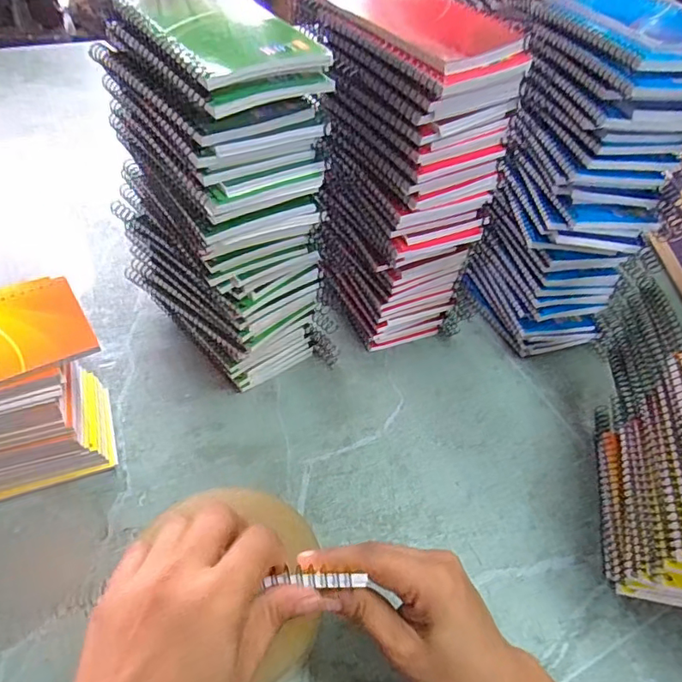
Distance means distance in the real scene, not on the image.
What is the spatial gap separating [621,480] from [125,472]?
1.314 feet

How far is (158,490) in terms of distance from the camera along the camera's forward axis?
41.9 cm

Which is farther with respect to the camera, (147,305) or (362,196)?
(147,305)

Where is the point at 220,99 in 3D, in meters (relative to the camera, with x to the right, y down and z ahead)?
(-0.065, -0.131, 0.290)

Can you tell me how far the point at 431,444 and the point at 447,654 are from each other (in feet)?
0.705

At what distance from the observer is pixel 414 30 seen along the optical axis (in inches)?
13.64

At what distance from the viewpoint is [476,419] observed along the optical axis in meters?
0.478

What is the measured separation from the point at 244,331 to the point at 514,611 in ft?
0.975

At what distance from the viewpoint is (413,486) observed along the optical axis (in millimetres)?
434

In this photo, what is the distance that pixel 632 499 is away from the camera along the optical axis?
0.382m

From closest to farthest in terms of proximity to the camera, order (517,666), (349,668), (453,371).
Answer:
(517,666), (349,668), (453,371)

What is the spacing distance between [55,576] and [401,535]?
0.251 metres

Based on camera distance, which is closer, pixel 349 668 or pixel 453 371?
pixel 349 668

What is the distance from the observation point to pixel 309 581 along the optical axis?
0.849 ft

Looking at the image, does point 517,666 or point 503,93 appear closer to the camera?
point 517,666

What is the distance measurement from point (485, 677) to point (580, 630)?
0.155 meters

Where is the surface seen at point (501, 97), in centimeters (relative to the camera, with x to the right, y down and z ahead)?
(11.1, -16.8, 36.0)

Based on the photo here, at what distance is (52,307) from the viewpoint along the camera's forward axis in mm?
376

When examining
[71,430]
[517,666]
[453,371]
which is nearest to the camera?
[517,666]

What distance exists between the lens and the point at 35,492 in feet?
1.355

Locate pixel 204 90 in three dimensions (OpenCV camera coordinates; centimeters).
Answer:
(-7.3, -13.4, 28.7)

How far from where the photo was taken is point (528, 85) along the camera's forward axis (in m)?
0.452

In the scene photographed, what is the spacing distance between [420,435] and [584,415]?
6.54 inches
